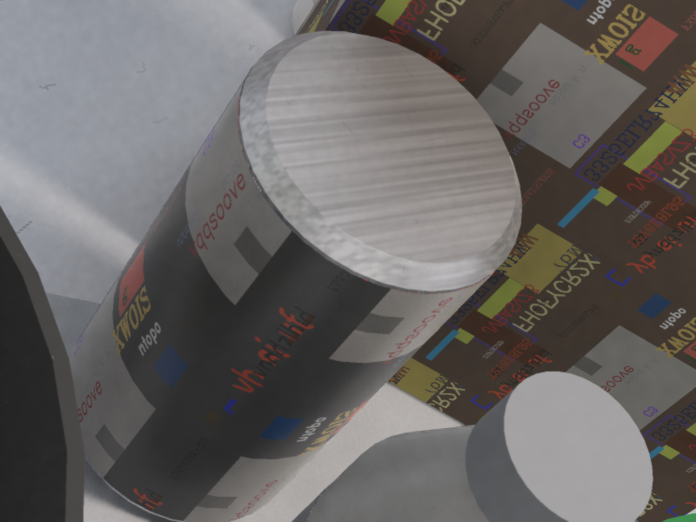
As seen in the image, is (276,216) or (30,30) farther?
(30,30)

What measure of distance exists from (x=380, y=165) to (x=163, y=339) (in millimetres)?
66

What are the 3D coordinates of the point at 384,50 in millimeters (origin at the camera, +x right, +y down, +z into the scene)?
(8, -45, 328)

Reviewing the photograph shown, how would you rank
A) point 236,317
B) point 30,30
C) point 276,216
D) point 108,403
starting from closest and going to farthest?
point 276,216
point 236,317
point 108,403
point 30,30

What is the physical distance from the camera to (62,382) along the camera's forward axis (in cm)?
25.6

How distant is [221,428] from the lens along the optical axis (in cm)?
34.4

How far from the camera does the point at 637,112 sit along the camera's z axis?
34.7cm

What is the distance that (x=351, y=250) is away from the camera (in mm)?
295

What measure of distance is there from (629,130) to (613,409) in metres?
0.10

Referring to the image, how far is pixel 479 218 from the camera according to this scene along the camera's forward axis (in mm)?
313

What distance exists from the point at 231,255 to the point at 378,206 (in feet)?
0.10

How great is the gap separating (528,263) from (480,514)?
13.6 cm

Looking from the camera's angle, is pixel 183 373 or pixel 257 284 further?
pixel 183 373

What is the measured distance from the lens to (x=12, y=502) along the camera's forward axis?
0.27 metres

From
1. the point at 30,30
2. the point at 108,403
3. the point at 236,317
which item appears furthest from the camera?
the point at 30,30

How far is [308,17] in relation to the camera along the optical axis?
0.42m

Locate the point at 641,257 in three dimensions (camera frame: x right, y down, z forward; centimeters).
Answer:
(7.3, -0.1, 37.8)

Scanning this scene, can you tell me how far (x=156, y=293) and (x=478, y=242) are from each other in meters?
0.07

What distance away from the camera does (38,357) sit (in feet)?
0.86

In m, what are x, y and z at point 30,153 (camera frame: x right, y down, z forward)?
(-0.089, -0.030, 0.427)

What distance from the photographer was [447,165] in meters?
0.32

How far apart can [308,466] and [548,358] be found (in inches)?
2.81

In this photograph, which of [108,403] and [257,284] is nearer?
[257,284]
